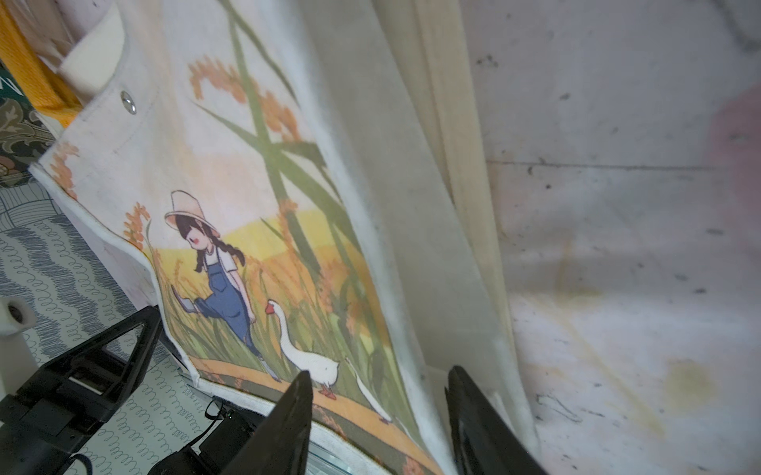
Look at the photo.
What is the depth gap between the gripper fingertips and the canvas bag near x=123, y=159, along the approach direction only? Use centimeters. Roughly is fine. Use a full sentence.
Only counting the approach direction, the canvas bag near x=123, y=159 is forward of the fingertip plane by 10 cm.
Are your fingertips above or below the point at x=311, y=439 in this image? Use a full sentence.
In the image, the fingertips are above the point at x=311, y=439.
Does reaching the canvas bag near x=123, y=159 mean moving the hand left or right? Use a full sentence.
The lateral correction needed for the canvas bag near x=123, y=159 is to the left.
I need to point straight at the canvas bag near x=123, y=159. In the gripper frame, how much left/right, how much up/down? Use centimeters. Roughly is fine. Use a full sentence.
The in-plane displacement from the gripper axis to the canvas bag near x=123, y=159 amounts to 16 cm left and 5 cm up.
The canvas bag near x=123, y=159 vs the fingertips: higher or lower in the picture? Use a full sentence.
In the picture, the canvas bag near x=123, y=159 appears higher than the fingertips.
